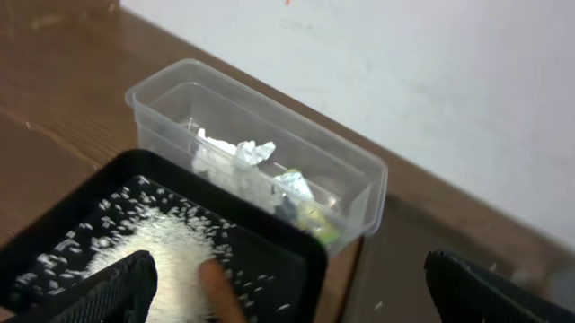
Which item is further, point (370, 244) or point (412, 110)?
point (412, 110)

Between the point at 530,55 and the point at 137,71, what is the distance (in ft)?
2.05

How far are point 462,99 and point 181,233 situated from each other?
1.596 ft

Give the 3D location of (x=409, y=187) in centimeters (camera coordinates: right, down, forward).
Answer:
(22.2, 4.7, 54.2)

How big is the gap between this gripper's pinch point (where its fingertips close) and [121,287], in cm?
4.8

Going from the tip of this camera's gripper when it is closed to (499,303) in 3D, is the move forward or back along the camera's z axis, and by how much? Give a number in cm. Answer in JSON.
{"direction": "back", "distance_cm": 3.3}

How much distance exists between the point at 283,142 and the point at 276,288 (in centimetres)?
20.0

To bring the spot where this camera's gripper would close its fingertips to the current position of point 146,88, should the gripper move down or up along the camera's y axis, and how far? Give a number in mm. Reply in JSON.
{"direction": "up", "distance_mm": 121}

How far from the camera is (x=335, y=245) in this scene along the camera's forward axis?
346 millimetres

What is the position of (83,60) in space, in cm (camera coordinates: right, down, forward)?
(-34.0, -16.7, 47.4)

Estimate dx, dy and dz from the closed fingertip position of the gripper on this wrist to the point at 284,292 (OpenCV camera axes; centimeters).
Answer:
(-0.6, 11.4, 23.5)

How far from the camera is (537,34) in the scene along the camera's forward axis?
41.2cm

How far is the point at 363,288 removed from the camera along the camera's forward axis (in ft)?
1.21

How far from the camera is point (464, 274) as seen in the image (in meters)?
0.07

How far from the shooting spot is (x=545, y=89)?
0.45m

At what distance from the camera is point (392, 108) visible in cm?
54.7

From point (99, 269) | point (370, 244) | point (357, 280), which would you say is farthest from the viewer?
point (370, 244)

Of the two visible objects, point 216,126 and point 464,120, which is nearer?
point 216,126

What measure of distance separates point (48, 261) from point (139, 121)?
16.2 cm

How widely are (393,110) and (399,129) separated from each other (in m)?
0.04

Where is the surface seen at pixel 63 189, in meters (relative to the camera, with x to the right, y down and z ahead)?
(-0.254, 0.031, 0.324)

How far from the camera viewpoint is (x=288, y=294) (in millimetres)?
330

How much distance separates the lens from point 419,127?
1.811 ft

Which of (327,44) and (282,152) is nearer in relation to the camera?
(282,152)

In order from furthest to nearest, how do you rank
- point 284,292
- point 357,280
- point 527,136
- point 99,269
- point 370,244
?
point 527,136 > point 370,244 > point 357,280 > point 284,292 > point 99,269

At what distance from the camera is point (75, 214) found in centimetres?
29.9

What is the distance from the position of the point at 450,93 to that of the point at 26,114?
2.061ft
